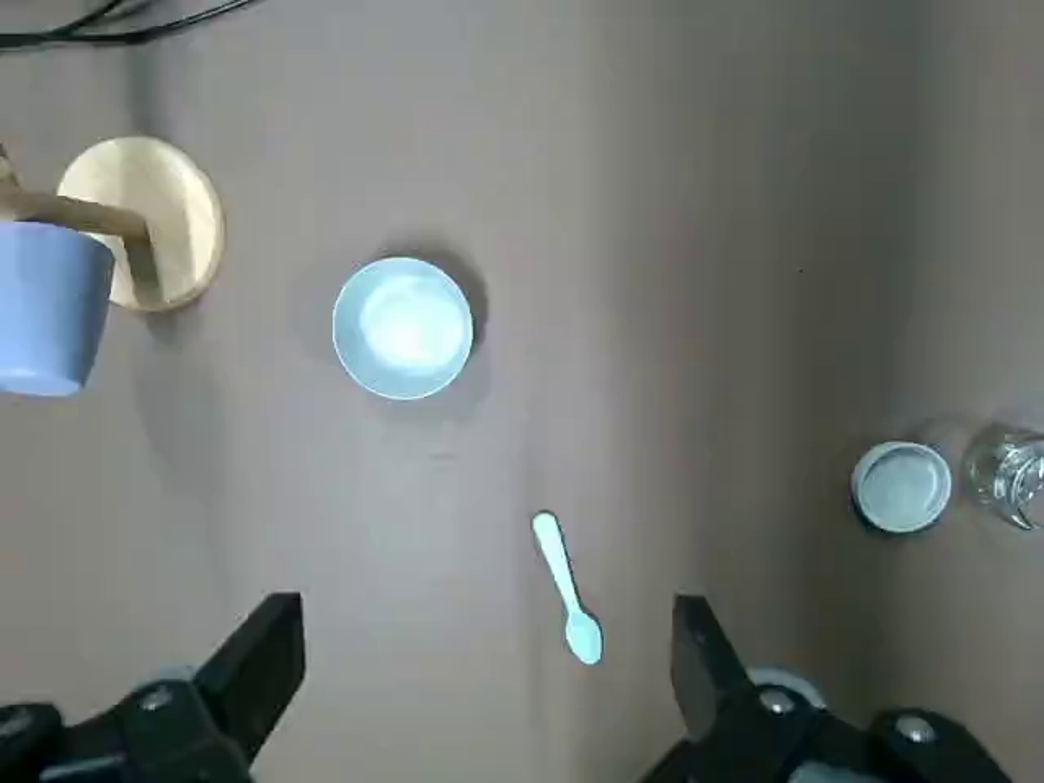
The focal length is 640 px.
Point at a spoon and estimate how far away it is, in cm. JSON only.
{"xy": [566, 588], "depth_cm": 61.1}
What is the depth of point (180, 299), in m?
0.57
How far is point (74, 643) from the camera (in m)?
0.64
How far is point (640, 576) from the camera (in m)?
0.61
